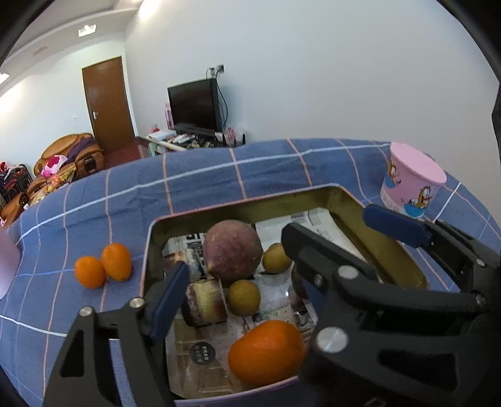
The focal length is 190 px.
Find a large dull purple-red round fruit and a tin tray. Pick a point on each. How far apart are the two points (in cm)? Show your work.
Large dull purple-red round fruit: at (232, 252), depth ≈ 13.4 cm
Tin tray: at (244, 205), depth ≈ 18.4 cm
Difference across the image ≈ 3.6 cm
Depth difference = 18.4 - 13.4 = 5.0 cm
Distance = sqrt(difference across the image^2 + depth difference^2) = sqrt(3.6^2 + 5.0^2) = 6.2 cm
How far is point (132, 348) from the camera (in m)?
0.043
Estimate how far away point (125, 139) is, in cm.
323.7
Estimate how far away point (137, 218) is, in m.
0.206
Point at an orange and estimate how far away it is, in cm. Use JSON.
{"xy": [266, 352], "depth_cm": 8.1}
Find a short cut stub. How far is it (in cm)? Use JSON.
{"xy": [205, 302], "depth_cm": 11.5}
